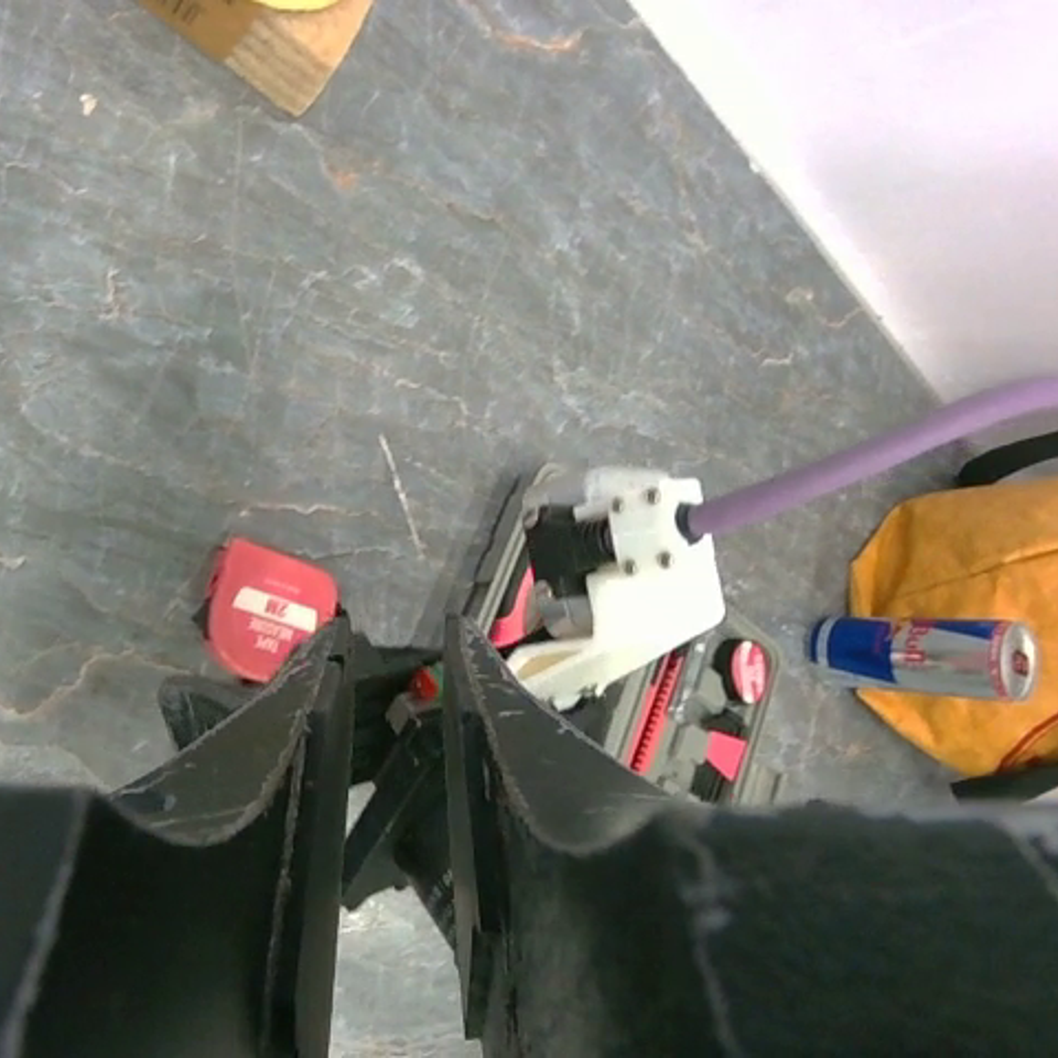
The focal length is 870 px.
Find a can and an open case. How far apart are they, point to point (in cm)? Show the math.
Can: pixel (918, 653), depth ~ 57.8 cm
Open case: pixel (726, 715), depth ~ 56.9 cm
Gap in the image plane ~ 14.0 cm
Depth gap = 57.8 - 56.9 = 0.9 cm
Straight-line distance = sqrt(gap in the image plane**2 + depth gap**2) = sqrt(14.0**2 + 0.9**2) = 14.0 cm
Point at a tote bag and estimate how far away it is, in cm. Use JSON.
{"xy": [990, 598], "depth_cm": 62.5}
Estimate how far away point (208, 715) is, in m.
0.277
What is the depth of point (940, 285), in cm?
70.7
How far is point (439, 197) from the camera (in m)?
0.479
